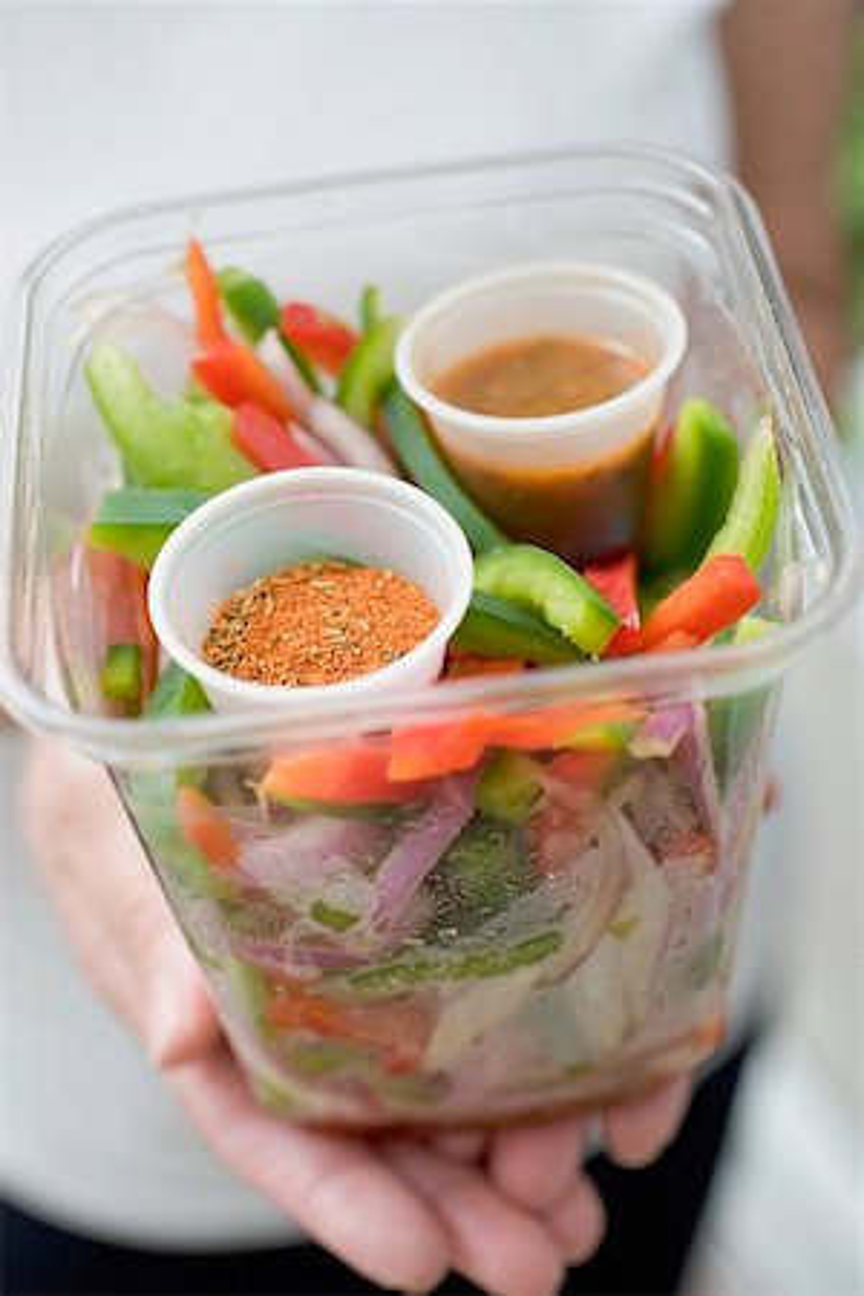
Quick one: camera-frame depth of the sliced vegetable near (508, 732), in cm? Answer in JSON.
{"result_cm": 50}

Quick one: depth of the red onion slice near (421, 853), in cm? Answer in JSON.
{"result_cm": 53}

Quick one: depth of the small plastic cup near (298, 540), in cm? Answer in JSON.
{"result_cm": 56}

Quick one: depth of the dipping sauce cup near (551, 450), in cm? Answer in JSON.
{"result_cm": 57}

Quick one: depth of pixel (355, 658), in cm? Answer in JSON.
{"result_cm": 52}

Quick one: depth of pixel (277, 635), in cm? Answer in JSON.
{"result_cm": 53}

